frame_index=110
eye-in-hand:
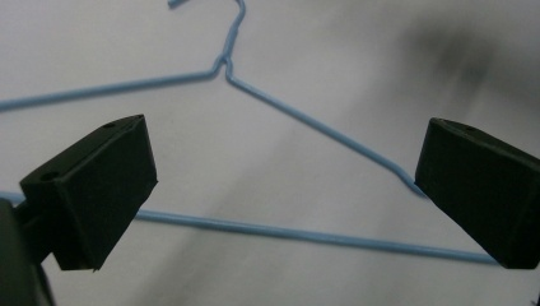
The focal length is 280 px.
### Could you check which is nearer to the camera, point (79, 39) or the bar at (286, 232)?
bar at (286, 232)

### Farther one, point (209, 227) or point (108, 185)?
point (209, 227)

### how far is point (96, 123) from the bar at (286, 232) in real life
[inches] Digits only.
5.0

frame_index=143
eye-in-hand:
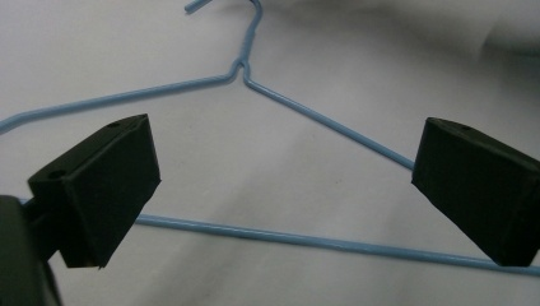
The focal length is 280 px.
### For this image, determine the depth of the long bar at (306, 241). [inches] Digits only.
5.6

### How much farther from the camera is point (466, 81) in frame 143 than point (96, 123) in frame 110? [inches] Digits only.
1.8

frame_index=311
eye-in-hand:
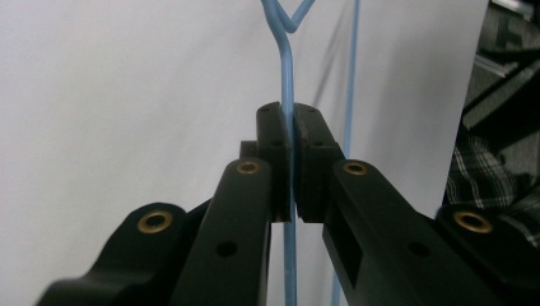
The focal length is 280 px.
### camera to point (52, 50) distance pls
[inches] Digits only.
9.6

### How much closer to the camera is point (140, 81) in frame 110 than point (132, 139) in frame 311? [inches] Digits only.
1.9

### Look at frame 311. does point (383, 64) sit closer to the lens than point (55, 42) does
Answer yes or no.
No

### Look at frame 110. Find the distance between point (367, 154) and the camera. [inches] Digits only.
7.0

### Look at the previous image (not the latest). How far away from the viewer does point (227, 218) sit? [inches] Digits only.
5.7

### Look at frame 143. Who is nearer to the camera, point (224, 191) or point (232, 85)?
point (224, 191)

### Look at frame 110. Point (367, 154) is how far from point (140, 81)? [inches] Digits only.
6.1

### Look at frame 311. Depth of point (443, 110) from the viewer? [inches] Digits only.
11.3

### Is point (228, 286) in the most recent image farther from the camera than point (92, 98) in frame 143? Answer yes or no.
No

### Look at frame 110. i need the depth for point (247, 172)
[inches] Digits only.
6.4

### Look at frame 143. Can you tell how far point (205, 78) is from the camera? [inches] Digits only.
7.4

